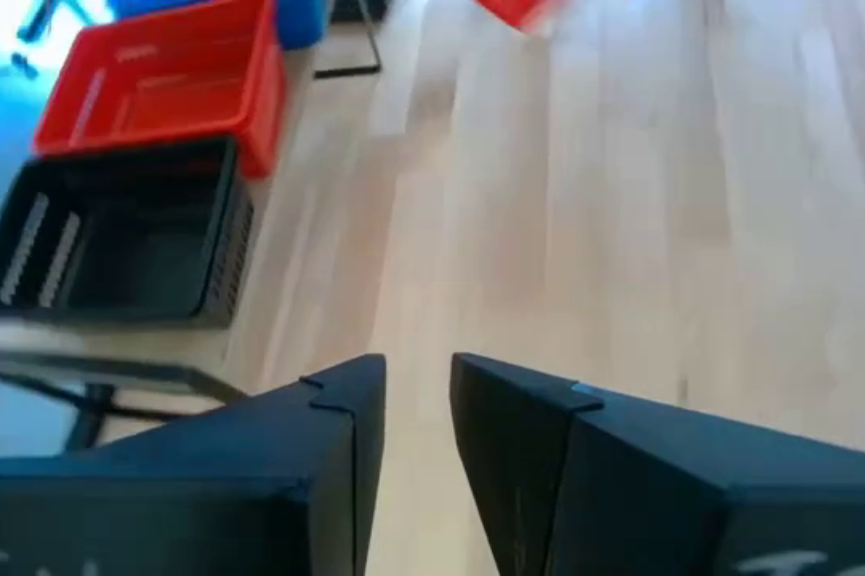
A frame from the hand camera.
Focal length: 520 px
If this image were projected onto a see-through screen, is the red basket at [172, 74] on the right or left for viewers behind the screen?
Right
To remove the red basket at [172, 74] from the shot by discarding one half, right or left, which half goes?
Left
